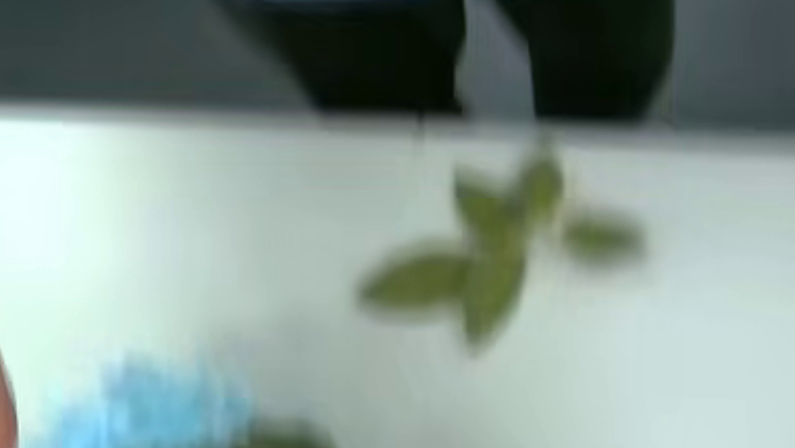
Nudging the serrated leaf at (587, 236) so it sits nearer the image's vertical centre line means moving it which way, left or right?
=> left
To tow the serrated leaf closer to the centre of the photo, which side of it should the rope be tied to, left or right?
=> left
